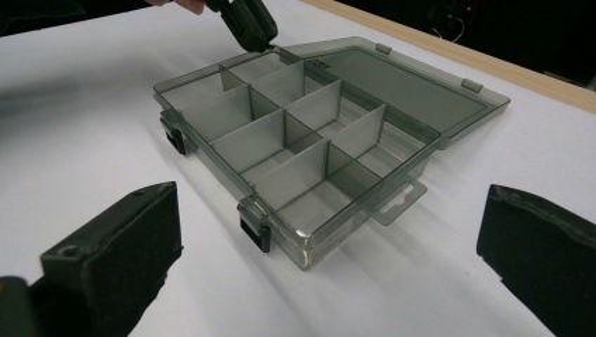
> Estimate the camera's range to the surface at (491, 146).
10 in
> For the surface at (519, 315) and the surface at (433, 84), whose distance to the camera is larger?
The surface at (433, 84)
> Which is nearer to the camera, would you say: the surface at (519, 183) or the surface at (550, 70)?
The surface at (519, 183)
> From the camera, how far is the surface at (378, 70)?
14 in
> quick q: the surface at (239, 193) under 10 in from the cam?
Yes
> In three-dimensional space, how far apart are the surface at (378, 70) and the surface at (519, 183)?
7 in
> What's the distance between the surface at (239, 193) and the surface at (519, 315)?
7 in
